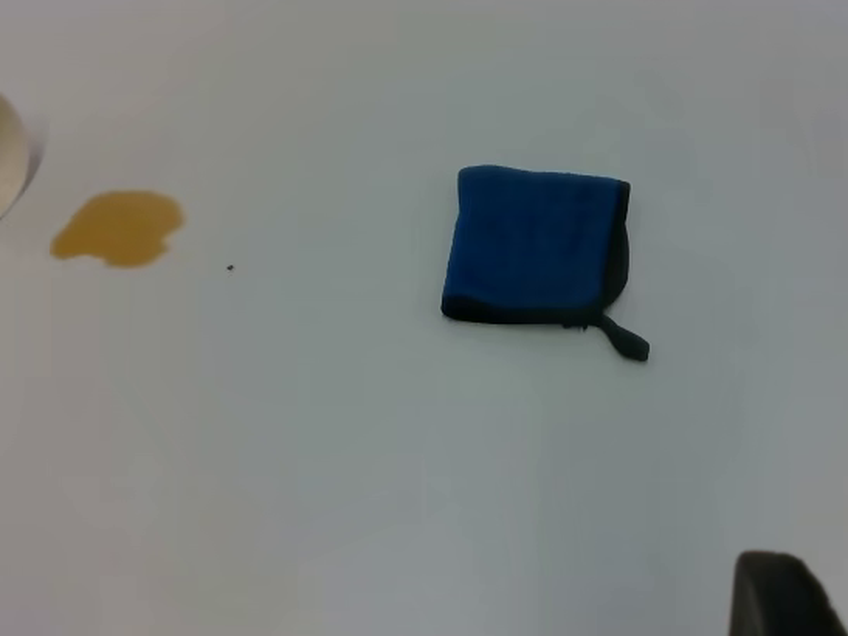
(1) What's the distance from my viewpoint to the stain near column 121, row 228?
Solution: ~601 millimetres
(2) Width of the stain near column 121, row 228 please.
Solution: ~71 millimetres
